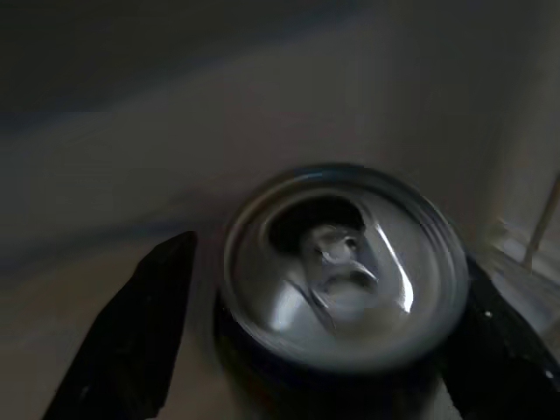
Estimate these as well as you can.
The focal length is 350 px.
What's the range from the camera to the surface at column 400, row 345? Its depth is about 2.5 inches.
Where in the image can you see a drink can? column 341, row 267
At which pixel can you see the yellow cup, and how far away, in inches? I can't tell, because I don't see any yellow cup.
